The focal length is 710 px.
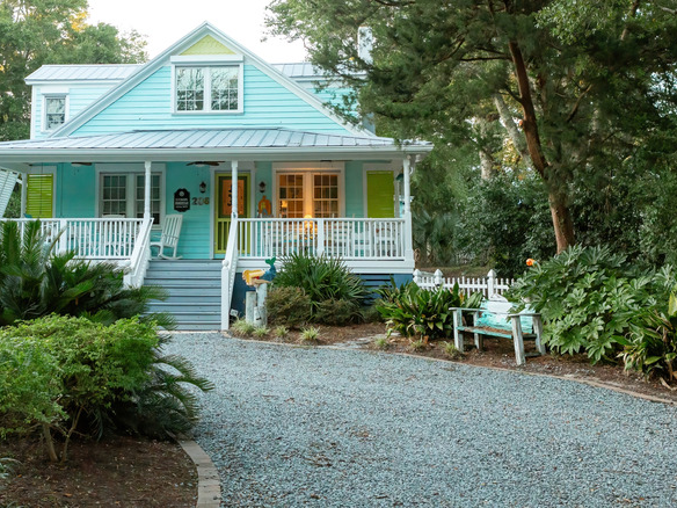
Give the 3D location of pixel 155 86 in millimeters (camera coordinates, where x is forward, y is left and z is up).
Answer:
(18221, 4651, 4270)

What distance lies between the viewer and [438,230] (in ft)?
87.2

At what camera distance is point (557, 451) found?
17.5 ft

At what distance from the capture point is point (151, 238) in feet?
55.6

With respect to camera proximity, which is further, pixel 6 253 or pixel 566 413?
pixel 566 413

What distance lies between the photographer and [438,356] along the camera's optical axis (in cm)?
1000

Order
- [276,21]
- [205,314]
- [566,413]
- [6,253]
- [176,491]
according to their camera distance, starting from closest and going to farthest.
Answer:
[176,491] → [6,253] → [566,413] → [205,314] → [276,21]

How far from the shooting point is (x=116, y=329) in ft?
14.7

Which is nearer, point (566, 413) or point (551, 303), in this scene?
point (566, 413)

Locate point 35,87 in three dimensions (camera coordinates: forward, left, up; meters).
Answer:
(20.45, 8.64, 4.74)

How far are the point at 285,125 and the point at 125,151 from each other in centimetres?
443

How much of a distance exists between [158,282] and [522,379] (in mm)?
8560

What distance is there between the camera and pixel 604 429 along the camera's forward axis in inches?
236

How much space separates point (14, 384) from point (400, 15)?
34.9ft

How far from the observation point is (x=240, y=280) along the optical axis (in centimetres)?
1462

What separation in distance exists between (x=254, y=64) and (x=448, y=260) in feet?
40.0

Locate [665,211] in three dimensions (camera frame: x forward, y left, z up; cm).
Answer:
(1068, -497, 64)

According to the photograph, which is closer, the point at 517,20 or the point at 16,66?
the point at 517,20

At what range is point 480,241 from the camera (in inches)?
745

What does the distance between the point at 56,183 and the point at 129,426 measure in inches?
548

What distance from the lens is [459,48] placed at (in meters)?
11.9

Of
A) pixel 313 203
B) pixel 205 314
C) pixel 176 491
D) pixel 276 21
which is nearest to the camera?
pixel 176 491

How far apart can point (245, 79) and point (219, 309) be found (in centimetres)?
695
